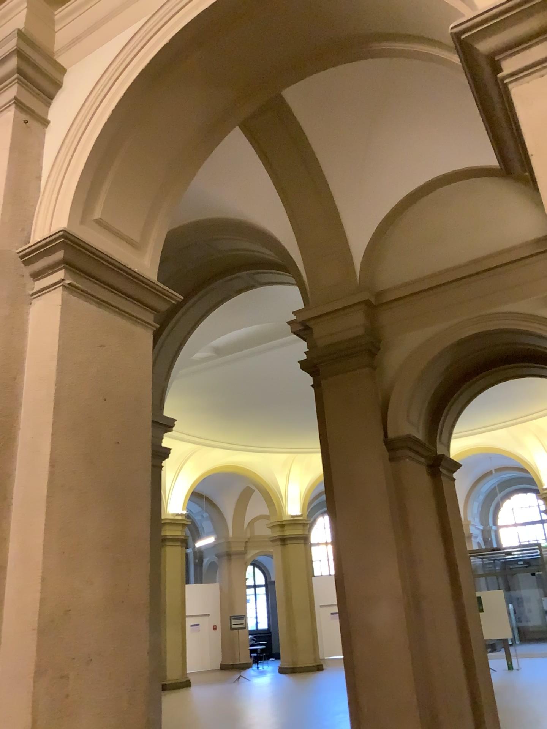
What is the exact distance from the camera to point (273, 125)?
2.96 m

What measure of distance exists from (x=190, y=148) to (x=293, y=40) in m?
0.69

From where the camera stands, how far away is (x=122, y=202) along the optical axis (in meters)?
2.81

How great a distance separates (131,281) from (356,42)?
1.44 meters

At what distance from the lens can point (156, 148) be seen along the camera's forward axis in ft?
9.41

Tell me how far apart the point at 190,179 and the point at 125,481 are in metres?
1.55

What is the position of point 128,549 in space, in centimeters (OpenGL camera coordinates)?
(-57, -76, -238)

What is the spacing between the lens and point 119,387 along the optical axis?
8.52 feet

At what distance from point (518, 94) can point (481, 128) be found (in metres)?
0.47

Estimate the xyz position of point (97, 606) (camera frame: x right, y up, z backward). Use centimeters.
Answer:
(-63, -90, -218)

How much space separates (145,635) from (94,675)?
259mm

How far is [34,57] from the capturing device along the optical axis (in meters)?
2.89

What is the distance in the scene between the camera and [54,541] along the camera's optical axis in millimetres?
2096

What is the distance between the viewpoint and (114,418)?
8.27 feet

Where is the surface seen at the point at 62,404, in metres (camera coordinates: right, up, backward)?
(-0.80, -0.18, -2.31)

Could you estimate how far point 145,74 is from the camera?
2.62 metres

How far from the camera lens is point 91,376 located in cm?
249

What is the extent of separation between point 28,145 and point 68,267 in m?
0.73
